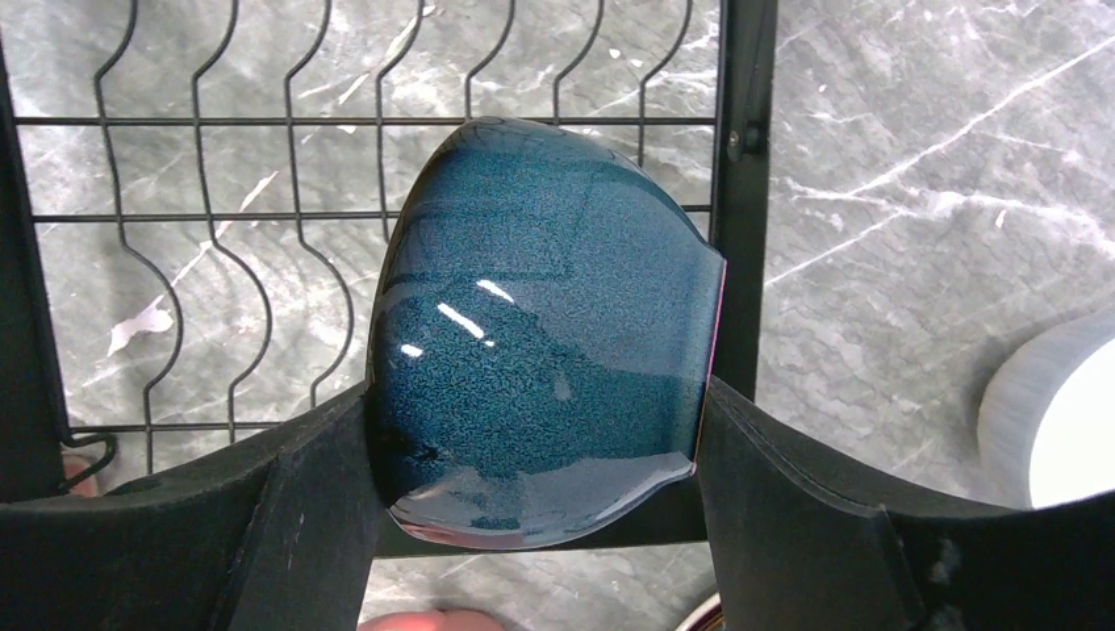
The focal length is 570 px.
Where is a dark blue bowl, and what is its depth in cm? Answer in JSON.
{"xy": [547, 299], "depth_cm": 11.5}
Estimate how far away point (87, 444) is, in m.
0.251
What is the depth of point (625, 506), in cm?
13.0
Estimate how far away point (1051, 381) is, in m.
0.234
